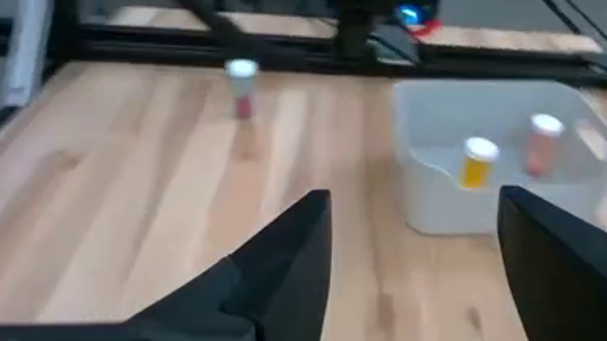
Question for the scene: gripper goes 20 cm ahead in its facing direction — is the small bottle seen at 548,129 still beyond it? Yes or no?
yes
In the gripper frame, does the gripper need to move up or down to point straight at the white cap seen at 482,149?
down
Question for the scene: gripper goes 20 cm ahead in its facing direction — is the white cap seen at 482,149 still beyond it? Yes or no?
yes
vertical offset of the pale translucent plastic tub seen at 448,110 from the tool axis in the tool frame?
11.0 cm down
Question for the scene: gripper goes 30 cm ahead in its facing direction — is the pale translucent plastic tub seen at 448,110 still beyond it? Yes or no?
yes
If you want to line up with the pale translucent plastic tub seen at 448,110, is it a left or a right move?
right
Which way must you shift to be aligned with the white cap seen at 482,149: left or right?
right
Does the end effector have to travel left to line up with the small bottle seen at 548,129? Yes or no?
no
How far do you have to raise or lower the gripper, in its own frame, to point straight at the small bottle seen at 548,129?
11.4 cm down
